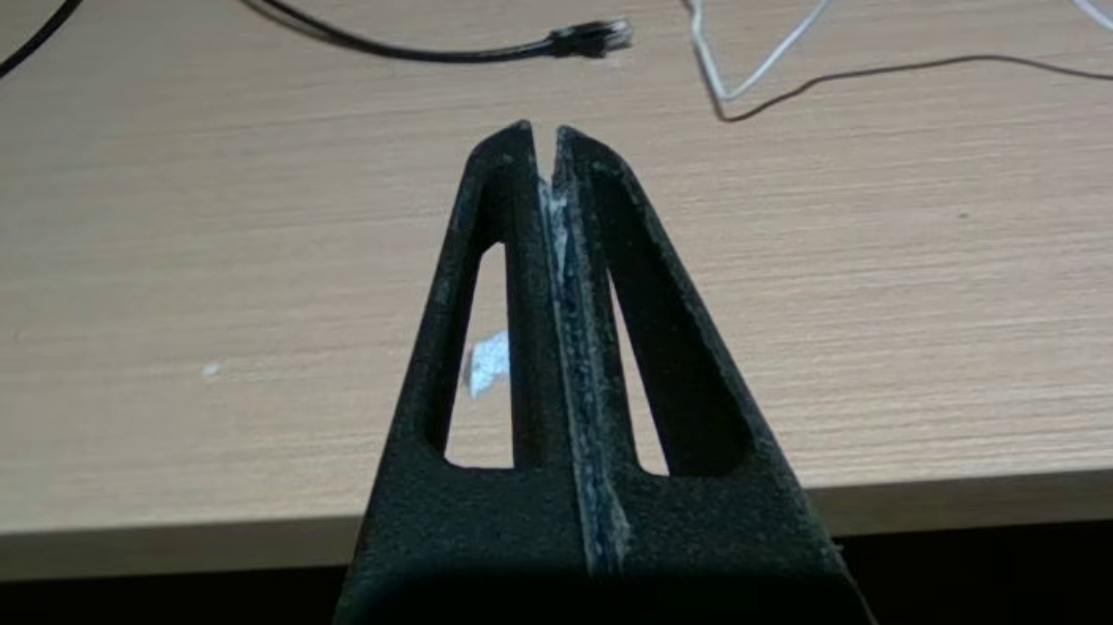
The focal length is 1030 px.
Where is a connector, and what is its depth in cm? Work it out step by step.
Location: (591, 38)
Endpoints: (549, 45), (630, 35)
Size in pixels = sqrt((630 - 549)^2 + (45 - 35)^2) = 82 px
Actual size: about 4.0 cm
Distance from the camera = focal length * actual size / size in pixels = 1030 * 4.0 / 82 = 50.2 cm
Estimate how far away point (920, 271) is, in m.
0.392
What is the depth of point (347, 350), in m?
0.388
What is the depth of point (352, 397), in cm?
37.3
